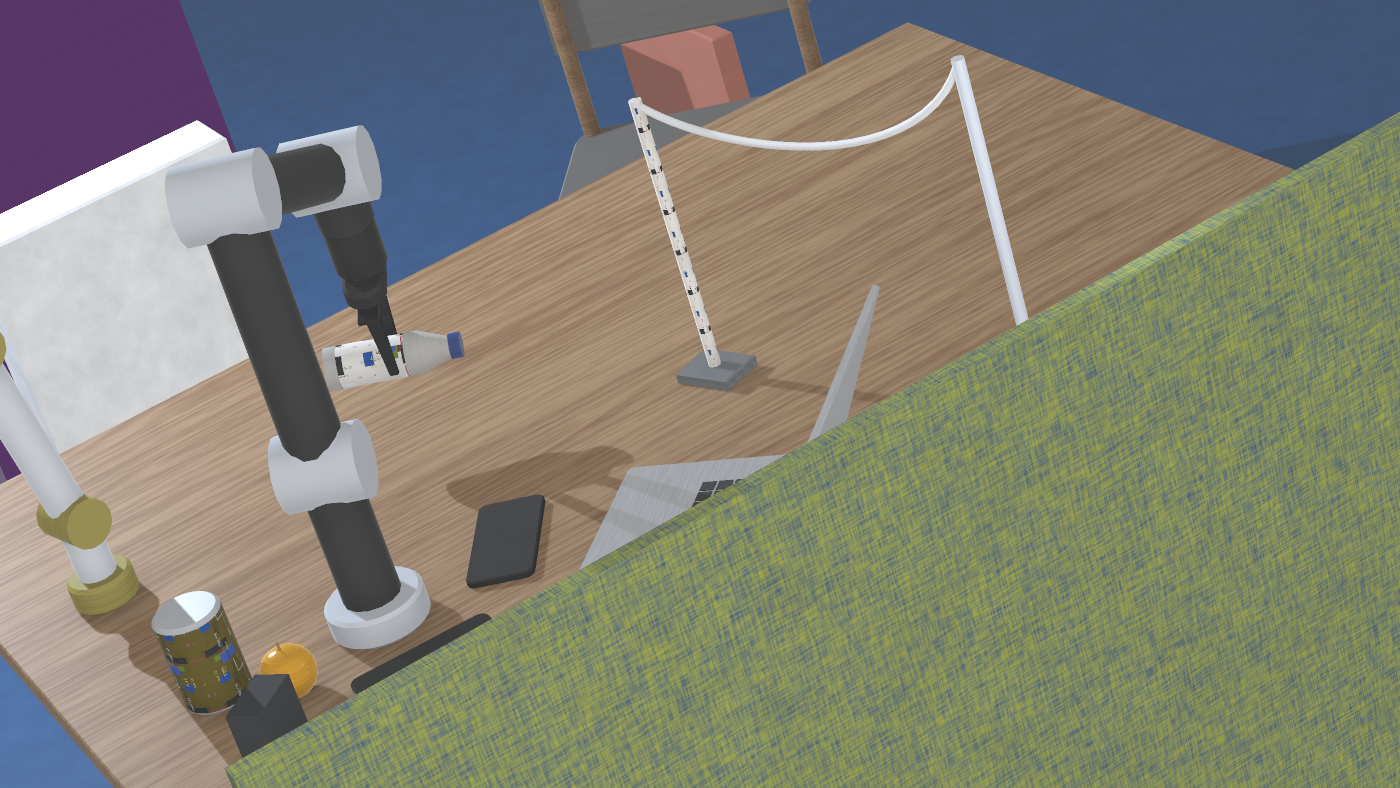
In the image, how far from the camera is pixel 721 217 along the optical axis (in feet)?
12.805

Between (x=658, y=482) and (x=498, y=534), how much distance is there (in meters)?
0.181

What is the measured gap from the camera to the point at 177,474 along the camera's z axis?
370.0 centimetres

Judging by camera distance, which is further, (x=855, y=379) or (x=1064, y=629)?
(x=855, y=379)

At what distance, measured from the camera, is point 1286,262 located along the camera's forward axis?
289.5 centimetres

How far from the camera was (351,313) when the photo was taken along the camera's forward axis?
3948mm

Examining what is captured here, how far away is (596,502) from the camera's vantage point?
3387 mm

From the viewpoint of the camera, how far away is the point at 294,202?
10.418ft

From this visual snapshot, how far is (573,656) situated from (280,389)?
63.1 centimetres

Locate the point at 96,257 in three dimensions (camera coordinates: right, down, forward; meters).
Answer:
(-0.836, -0.189, 4.336)

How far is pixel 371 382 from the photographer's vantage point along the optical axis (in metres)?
3.551

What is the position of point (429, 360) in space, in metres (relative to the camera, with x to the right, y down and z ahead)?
(-0.306, -0.038, 3.537)

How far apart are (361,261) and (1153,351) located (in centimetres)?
97.0

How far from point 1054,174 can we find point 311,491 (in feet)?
3.531

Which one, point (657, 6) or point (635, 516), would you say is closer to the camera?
point (635, 516)

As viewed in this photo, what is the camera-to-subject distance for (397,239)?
6.037m

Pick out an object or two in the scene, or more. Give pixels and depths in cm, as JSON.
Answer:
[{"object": "can", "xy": [201, 652], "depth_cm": 318.4}, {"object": "phone", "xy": [506, 541], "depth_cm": 335.0}]

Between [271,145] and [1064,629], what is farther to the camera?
[271,145]
